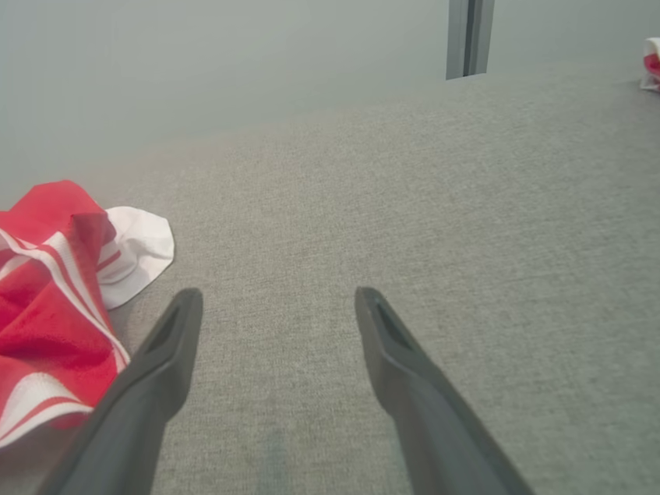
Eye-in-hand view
From the camera, how far is point (365, 12)? I need it in cm. Leave out the unit.
59.8
Looking at this photo, what's the depth of point (218, 14)? I need it in cm. Leave out the unit.
57.1
From the camera's point of view, is point (273, 186) or point (502, 267) farther away?
point (273, 186)
Which object has the greater depth, point (570, 242) or point (18, 186)?
point (18, 186)
How far is point (386, 35) from me, looking through this camera? I need it in cm. Leave out the unit.
62.2
